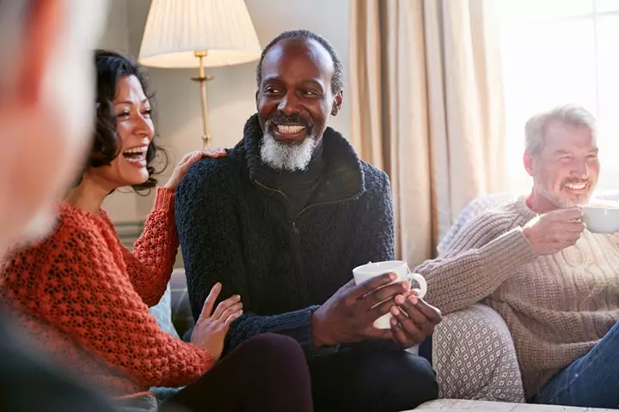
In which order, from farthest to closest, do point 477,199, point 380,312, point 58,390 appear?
1. point 477,199
2. point 380,312
3. point 58,390

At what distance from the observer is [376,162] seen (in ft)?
8.91

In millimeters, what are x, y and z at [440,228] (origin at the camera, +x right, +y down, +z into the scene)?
(458, 80, 2633)

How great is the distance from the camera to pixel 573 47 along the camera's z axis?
267cm

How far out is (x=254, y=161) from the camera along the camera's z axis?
164 cm

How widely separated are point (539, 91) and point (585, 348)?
1211 mm

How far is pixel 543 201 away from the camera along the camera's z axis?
1.96m

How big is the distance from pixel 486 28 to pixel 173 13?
1.08 meters

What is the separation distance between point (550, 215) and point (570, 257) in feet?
0.65

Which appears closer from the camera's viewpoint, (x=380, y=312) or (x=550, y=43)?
(x=380, y=312)

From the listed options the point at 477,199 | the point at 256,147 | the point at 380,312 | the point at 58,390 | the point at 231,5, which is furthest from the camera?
the point at 231,5

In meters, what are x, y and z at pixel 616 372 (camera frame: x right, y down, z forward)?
(0.64, 0.35, 1.57)

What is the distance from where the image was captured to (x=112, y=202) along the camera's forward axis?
3072 mm

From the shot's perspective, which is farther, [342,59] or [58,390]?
[342,59]

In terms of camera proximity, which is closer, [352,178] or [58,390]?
[58,390]

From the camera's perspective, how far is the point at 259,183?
1626 millimetres

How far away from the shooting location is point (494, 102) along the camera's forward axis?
2594mm

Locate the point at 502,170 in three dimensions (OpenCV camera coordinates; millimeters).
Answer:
(669, -124, 2611)

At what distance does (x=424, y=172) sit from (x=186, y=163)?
1.19 m

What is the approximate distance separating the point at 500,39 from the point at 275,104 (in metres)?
1.24

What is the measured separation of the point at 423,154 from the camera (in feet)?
8.64

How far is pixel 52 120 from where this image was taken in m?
0.22

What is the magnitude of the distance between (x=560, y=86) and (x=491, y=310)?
3.94 feet
